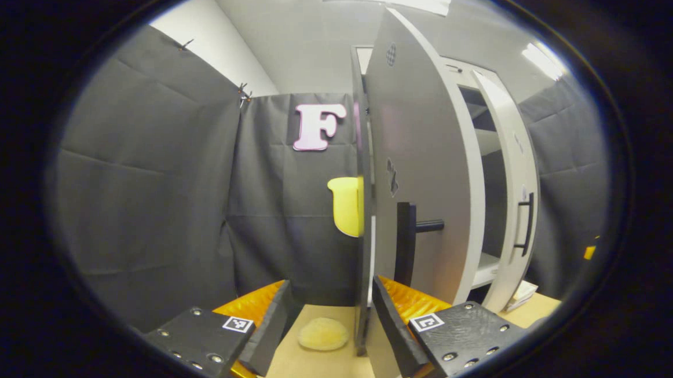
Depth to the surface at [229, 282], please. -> 0.715 m
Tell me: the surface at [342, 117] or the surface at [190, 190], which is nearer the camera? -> the surface at [190, 190]
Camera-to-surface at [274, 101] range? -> 1.075 m
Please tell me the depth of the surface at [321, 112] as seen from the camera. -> 1.077 m
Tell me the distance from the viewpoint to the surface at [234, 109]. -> 0.946 m
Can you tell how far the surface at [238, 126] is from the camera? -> 0.987 m
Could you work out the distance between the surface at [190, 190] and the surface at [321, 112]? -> 0.896 m
